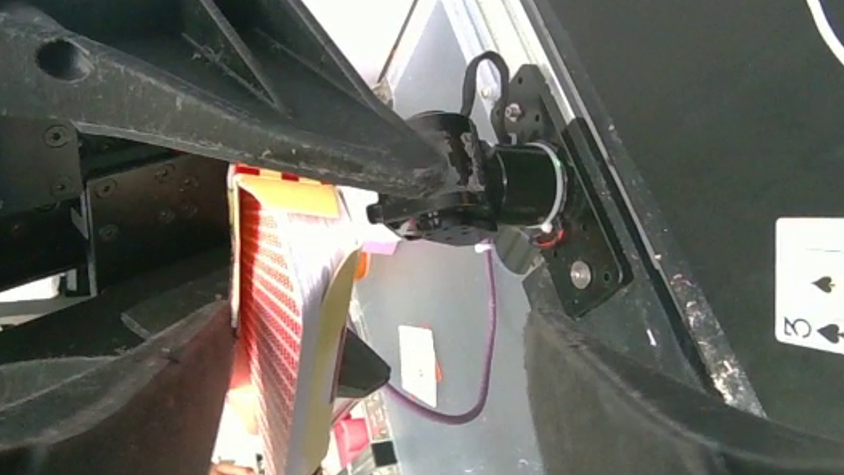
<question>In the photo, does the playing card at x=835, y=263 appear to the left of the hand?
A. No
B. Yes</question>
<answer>A.</answer>
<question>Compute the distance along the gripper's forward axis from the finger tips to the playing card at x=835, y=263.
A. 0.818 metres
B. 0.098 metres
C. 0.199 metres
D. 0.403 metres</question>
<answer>B.</answer>
